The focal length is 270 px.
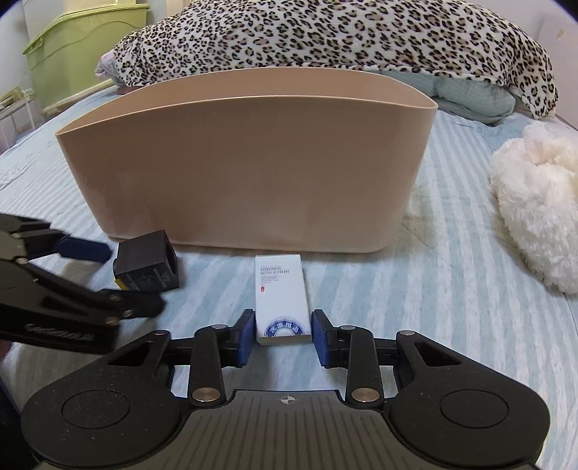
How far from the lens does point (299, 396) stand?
0.058 metres

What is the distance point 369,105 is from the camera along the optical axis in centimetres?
11.4

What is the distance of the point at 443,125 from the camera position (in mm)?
450

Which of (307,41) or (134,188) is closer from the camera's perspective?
(134,188)

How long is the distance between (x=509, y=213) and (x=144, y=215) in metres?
0.304

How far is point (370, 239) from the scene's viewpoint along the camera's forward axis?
18.4 centimetres

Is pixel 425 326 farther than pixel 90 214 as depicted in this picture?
No

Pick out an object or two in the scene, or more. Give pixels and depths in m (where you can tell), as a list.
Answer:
- green plastic container (76,47)
- white fluffy toy (535,203)
- black box (146,266): 0.164 m
- flat white box (282,298): 0.144 m
- leopard-print blanket (325,36): 0.497 m

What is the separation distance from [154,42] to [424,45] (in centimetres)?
82.8

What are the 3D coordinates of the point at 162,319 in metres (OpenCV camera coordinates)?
(-0.085, 0.045, 0.166)

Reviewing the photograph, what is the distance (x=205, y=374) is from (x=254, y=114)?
0.382ft

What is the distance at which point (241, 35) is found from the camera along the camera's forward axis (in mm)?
544

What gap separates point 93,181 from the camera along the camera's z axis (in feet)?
0.532

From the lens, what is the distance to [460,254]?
200mm

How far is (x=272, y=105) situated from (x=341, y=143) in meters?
0.041

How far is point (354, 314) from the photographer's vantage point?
0.557 feet

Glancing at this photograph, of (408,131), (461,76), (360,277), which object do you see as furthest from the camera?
(461,76)

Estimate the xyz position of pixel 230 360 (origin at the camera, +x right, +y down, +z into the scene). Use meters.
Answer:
(-0.021, 0.039, 0.091)
